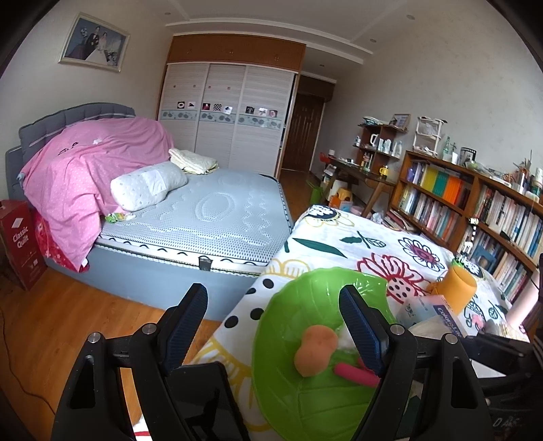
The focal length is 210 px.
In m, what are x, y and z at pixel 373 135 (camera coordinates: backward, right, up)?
(-2.072, 1.194, 1.108)

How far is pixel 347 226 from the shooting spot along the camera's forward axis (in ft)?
1.744

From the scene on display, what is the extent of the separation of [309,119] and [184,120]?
319.8 centimetres

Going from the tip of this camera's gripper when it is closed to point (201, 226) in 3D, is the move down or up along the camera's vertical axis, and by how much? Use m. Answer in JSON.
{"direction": "up", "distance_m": 0.052}

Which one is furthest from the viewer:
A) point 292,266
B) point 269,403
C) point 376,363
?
point 292,266

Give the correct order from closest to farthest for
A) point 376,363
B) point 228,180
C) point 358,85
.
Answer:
point 376,363
point 228,180
point 358,85

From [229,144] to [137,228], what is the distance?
2728 millimetres

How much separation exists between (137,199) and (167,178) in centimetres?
33.5

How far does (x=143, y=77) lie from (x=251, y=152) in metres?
2.240

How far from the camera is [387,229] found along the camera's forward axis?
0.567 m

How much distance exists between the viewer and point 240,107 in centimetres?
297.0

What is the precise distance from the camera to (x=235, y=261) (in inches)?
34.55

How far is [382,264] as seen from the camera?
377mm

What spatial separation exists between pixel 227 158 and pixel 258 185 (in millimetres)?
1680

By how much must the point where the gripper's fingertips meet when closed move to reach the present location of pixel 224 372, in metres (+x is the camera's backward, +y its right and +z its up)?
(-0.027, -0.044, -0.097)

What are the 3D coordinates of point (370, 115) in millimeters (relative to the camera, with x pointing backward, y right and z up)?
(-2439, 1404, 1640)

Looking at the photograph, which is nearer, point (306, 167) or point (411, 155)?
point (411, 155)

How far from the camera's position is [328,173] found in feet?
9.368

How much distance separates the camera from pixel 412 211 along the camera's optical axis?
4.750ft

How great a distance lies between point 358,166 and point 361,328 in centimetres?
261.5

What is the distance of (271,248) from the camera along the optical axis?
1.011 m

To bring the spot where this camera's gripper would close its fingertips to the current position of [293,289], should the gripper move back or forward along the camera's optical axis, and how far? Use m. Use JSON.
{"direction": "forward", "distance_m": 0.102}

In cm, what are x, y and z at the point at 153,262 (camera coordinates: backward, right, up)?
(-83.0, -53.7, -14.5)

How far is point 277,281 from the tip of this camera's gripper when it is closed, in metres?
0.171

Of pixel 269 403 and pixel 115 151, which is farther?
pixel 115 151

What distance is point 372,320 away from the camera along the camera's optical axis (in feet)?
0.259
